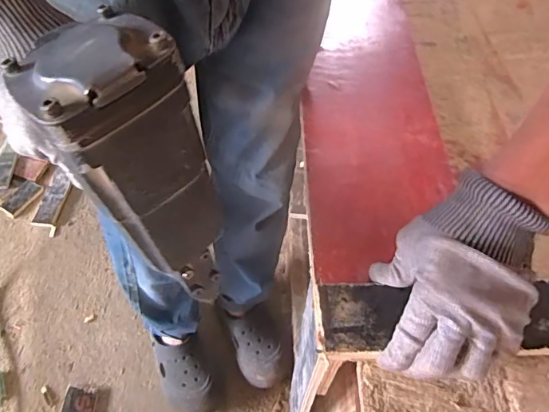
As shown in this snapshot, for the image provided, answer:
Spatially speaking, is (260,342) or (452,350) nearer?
(452,350)

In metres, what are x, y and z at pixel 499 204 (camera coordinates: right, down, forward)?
(0.161, -0.001, 0.351)

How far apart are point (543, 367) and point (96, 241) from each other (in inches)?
41.80

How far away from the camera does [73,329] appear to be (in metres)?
1.045

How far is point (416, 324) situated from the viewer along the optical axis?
0.352 meters

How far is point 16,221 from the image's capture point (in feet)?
3.990

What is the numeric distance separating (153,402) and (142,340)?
14.5 cm

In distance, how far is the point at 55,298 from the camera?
1.086 m

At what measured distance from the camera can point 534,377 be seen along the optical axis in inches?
15.84

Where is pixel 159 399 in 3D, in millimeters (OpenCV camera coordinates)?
(-253, 422, 953)

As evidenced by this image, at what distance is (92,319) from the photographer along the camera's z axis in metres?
1.062

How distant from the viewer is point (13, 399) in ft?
3.068

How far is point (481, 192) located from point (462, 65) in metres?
0.335

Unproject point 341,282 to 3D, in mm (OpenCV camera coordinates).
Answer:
(60, 71, 425)

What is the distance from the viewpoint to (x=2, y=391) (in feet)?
3.074

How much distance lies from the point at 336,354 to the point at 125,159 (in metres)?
0.252

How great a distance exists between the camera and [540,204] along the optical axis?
0.343m

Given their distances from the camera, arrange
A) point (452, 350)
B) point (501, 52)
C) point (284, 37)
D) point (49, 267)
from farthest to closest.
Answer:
point (49, 267) → point (501, 52) → point (284, 37) → point (452, 350)

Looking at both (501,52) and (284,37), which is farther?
(501,52)

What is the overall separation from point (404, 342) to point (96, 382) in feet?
2.767

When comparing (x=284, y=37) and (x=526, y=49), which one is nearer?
(x=284, y=37)

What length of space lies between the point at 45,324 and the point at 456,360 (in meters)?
0.998

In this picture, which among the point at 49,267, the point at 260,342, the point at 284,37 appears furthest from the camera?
the point at 49,267
